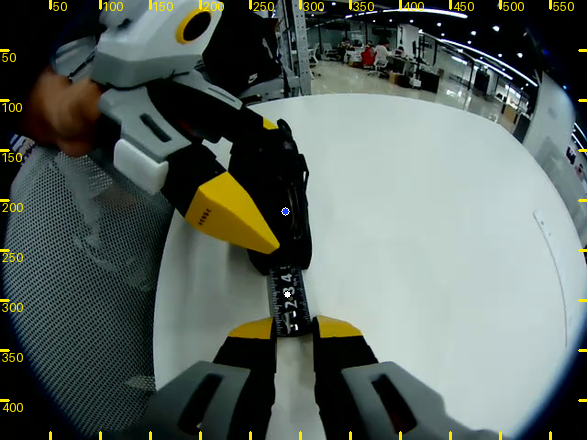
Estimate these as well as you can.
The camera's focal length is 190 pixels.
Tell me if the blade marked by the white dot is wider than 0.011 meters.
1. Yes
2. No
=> 1
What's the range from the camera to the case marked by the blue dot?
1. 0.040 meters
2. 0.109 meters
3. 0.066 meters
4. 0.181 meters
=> 2
